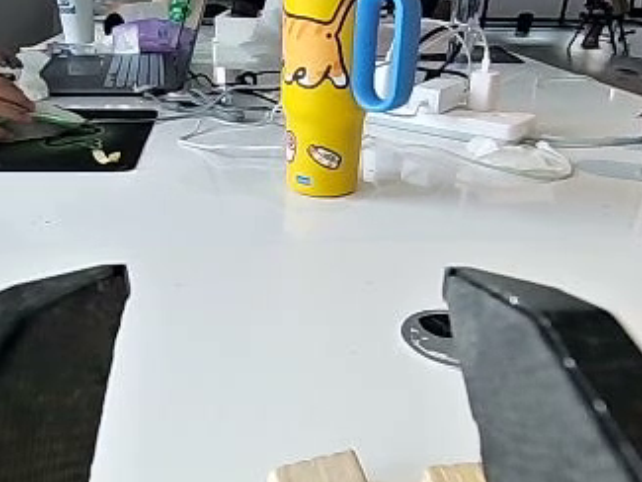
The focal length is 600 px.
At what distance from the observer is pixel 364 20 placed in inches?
19.25

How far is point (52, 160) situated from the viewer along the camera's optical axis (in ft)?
1.99

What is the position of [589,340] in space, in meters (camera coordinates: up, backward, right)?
(-0.011, -0.069, 0.030)

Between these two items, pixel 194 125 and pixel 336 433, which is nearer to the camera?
pixel 336 433

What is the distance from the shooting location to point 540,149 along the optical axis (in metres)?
0.72

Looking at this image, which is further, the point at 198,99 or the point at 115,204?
the point at 198,99

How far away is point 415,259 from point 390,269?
0.087 feet

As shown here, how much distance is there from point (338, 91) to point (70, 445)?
0.47 meters

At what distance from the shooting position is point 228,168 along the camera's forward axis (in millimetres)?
620

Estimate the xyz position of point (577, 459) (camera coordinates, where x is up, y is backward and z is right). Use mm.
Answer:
(-22, -62, 26)

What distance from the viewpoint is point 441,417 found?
287 millimetres

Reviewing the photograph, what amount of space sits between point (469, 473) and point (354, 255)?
9.47 inches

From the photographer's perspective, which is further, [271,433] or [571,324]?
[271,433]

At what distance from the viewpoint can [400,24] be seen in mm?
464

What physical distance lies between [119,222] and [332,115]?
205 mm

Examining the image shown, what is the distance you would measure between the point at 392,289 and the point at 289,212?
0.15 metres

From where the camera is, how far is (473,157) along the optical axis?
682mm

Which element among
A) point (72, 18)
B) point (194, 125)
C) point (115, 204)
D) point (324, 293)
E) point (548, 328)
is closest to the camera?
point (548, 328)

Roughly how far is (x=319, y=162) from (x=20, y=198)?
0.883 feet

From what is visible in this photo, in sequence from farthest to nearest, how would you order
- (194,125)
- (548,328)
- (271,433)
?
1. (194,125)
2. (271,433)
3. (548,328)

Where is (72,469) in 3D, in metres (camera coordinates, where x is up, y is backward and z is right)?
(-0.030, -0.075, -0.032)

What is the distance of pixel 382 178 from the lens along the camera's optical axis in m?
0.61

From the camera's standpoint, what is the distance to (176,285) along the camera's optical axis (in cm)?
39.0
